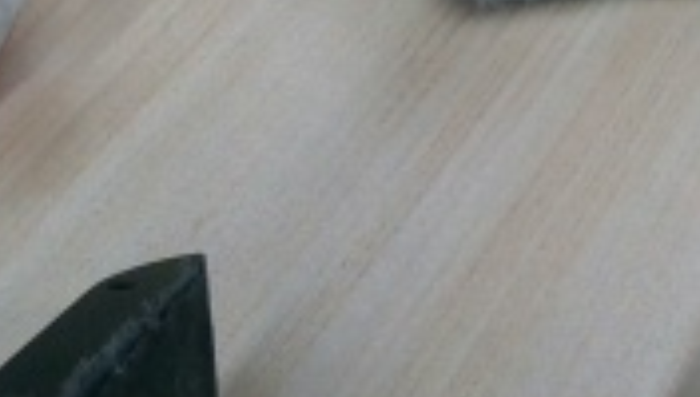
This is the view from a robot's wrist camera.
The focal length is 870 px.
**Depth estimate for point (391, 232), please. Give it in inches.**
4.7in.

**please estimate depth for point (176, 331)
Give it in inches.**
3.2in.

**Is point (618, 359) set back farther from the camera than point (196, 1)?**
No.

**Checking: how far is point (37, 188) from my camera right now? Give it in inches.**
4.9in.

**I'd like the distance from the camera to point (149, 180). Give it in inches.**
4.9in.

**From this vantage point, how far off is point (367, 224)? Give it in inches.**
4.7in.

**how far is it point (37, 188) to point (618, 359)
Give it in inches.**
3.2in.

